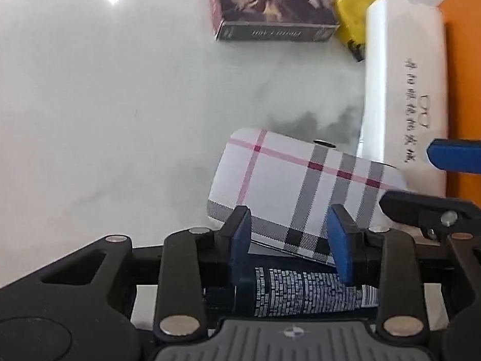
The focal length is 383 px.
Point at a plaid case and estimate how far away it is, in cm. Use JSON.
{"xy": [307, 186], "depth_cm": 20.2}
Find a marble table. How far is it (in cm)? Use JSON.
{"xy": [87, 38], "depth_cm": 22.7}
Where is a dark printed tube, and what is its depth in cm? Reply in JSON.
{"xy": [291, 293], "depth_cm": 18.2}
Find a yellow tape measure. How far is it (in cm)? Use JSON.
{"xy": [353, 12], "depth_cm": 28.7}
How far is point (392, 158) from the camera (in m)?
0.224
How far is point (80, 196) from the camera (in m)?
0.193
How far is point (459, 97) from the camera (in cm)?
25.7
